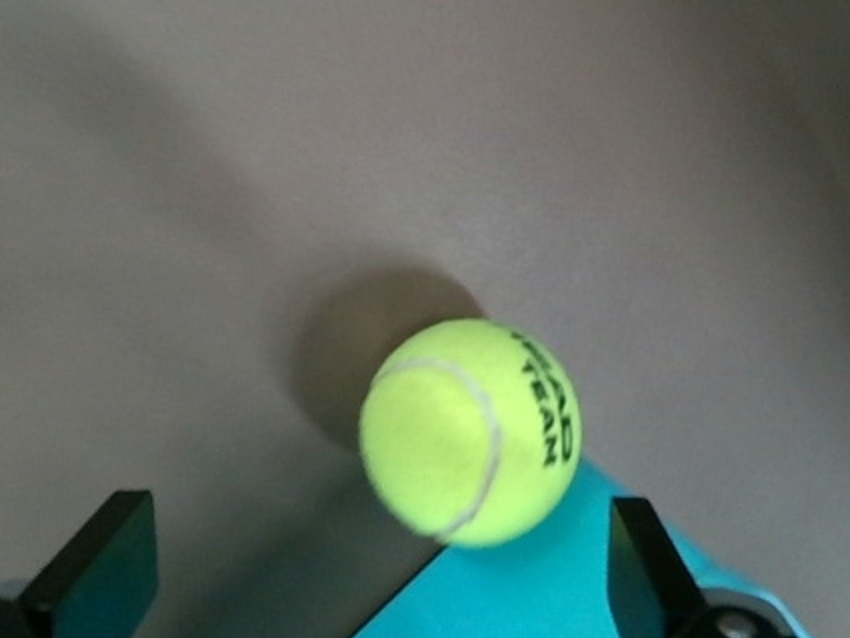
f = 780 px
(1) Would moving the gripper 10 centimetres in its pointing direction leave it still before the tennis ball?
Solution: nope
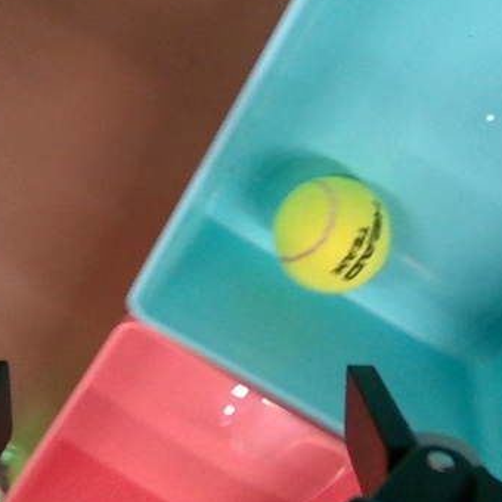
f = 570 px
(2) Would moving the gripper 7 centimetres in its pointing direction leave it still before the blue bin at pixel (477, 52)?
Solution: yep
